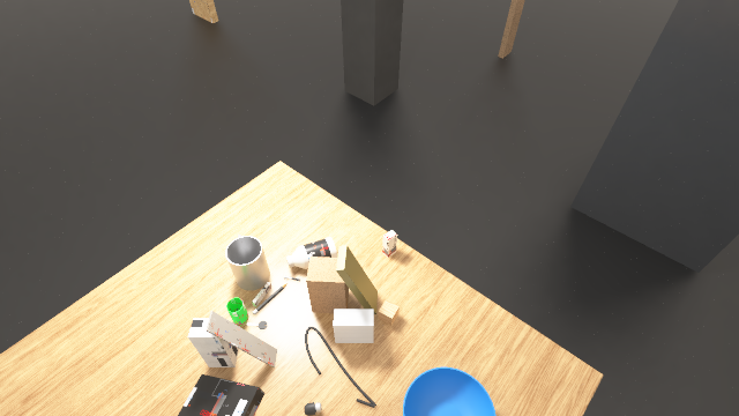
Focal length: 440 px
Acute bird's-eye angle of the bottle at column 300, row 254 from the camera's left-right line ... 22°
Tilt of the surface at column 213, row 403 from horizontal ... 21°
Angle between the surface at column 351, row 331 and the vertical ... 2°
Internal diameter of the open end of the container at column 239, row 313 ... 3.5 cm
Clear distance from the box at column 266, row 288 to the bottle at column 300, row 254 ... 5.8 cm
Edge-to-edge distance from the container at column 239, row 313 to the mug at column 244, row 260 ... 5.6 cm
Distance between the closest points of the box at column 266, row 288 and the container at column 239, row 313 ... 2.2 cm
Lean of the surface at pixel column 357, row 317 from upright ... 90°
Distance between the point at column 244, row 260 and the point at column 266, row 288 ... 10.4 cm
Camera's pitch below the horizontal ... 49°
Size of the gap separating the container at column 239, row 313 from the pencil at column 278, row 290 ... 1.0 cm
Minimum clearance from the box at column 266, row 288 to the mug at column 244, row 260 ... 1.0 cm
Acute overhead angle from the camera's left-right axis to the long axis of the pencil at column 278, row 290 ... 50°
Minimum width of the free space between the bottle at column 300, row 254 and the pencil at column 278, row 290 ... 3.5 cm
